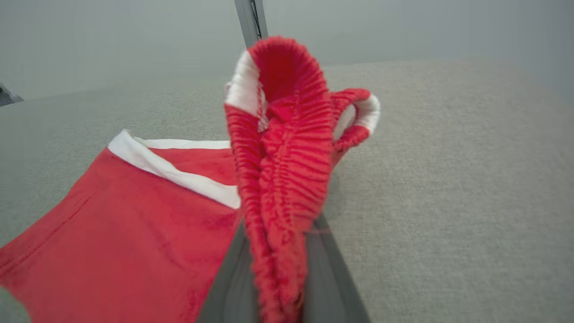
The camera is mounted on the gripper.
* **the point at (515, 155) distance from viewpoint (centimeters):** 17.3
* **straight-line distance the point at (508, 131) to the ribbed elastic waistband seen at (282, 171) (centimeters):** 24.0
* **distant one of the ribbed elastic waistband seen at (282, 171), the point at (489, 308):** point at (489, 308)
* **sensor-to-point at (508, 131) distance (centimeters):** 19.1
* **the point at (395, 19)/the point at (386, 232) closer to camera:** point at (386, 232)
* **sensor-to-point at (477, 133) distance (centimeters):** 19.2
